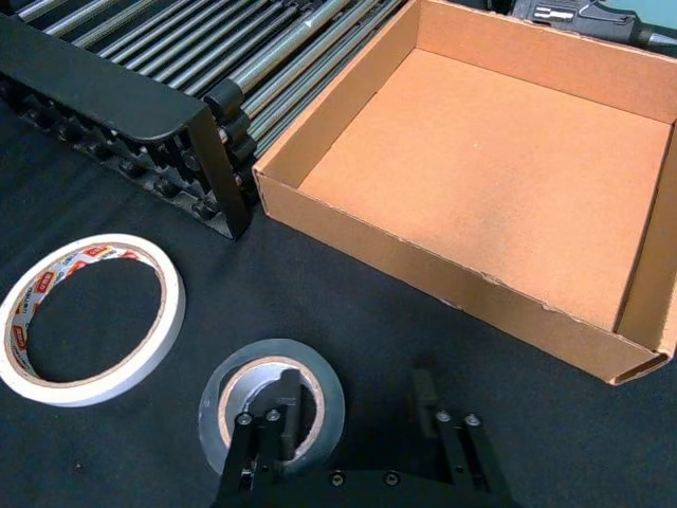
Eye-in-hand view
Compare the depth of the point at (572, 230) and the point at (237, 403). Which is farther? The point at (572, 230).
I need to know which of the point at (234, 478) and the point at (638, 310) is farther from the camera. The point at (638, 310).
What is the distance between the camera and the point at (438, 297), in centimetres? 21.3 centimetres.
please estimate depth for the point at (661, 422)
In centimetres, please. 17.8 centimetres.
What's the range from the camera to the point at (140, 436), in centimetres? 18.4 centimetres.
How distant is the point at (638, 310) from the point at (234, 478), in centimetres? 18.6 centimetres.
